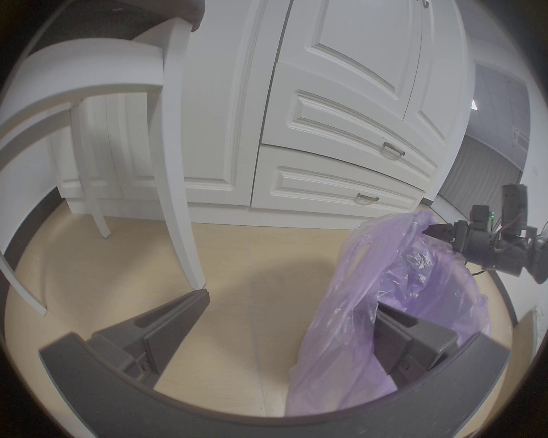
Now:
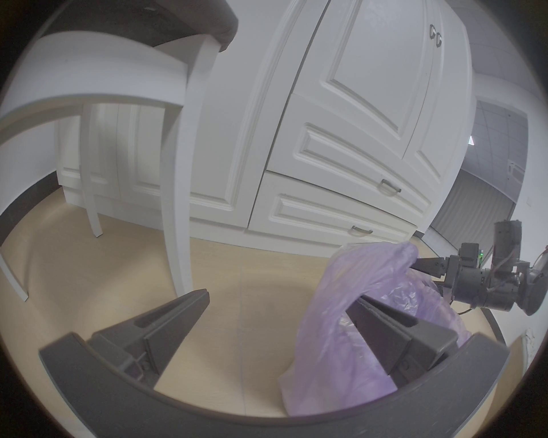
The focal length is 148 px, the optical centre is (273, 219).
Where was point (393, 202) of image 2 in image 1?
[397, 166]
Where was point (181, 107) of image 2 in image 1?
[161, 87]
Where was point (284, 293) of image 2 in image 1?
[294, 267]
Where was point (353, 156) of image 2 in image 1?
[351, 120]
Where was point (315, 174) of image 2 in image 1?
[313, 143]
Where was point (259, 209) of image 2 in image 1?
[260, 185]
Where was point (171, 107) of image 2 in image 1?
[150, 89]
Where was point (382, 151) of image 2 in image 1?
[380, 113]
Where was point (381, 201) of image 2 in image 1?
[385, 165]
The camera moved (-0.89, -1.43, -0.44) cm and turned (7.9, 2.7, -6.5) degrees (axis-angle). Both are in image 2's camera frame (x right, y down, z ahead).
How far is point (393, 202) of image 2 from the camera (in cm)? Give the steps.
Same point in image 1: (397, 166)
Lens distortion: too large to triangulate
Depth by eye ≈ 44.1 cm
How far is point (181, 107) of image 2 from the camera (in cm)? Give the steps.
Same point in image 1: (161, 87)
Lens distortion: too large to triangulate
Depth by eye ≈ 9.4 cm
